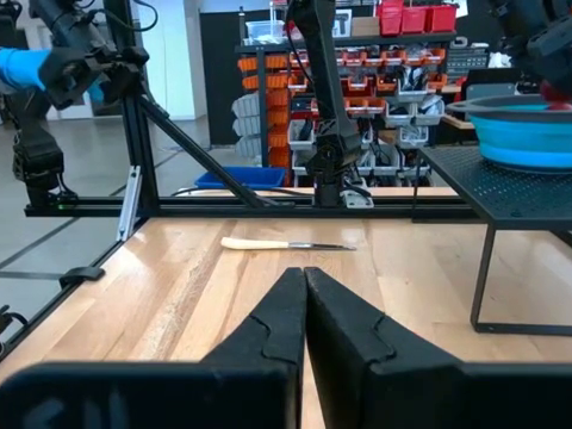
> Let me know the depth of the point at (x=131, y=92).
roughly 670mm
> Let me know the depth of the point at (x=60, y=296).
roughly 505mm
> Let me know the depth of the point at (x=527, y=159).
roughly 494mm
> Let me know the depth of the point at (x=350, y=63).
roughly 2180mm
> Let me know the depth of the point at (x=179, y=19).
roughly 4798mm
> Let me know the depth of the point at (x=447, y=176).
roughly 518mm
